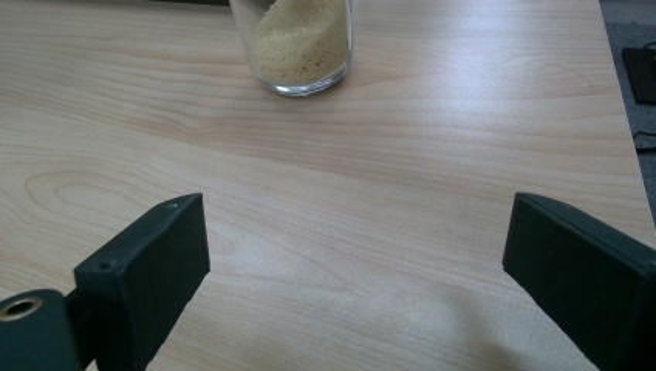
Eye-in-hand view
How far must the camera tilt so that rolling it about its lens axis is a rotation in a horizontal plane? 37°
